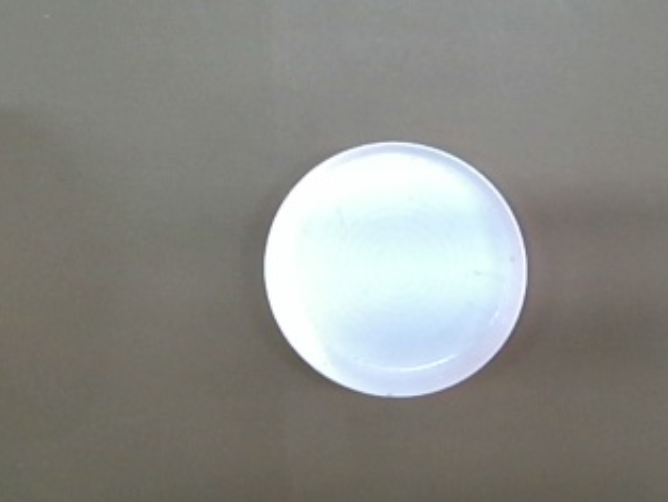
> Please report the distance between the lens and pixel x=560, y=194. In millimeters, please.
~567 mm
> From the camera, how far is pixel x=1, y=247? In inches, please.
~25.1 in
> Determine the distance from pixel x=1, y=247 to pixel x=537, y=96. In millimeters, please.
~407 mm
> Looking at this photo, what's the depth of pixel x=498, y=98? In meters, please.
~0.560 m
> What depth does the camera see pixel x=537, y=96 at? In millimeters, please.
~555 mm
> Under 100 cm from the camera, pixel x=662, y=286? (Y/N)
Y
